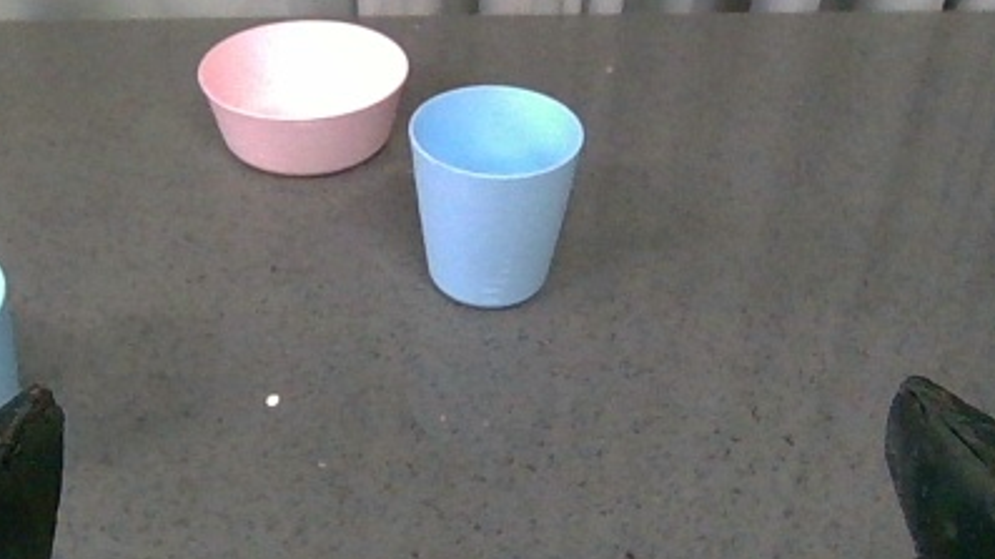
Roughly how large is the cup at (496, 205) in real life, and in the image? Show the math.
Actual size ≈ 10.5 cm
Endpoints: (496, 86), (496, 307)
Apparent size = 307 − 86 = 221 px
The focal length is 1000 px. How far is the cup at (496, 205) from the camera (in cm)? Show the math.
Distance = focal length × actual size ÷ apparent size = 1000 × 10.5 ÷ 221 = 47.5 cm
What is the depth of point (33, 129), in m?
0.613
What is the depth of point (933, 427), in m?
0.092
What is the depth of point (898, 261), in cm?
49.7
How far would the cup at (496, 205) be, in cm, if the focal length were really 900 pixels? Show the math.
Distance = focal length × actual size ÷ apparent size = 900 × 10.5 ÷ 221 = 42.8 cm
